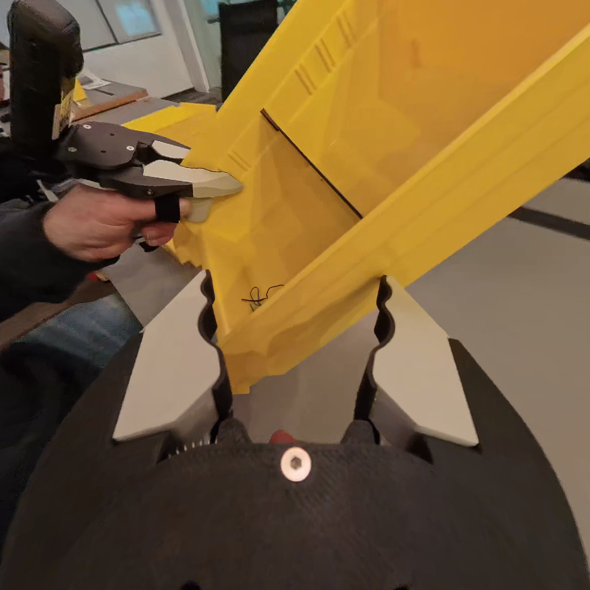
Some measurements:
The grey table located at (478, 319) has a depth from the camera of 33 centimetres.
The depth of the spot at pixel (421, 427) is 6 centimetres.
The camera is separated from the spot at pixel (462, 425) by 6 centimetres.
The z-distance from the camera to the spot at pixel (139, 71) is 388 centimetres.
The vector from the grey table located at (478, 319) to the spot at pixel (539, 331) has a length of 6 centimetres.
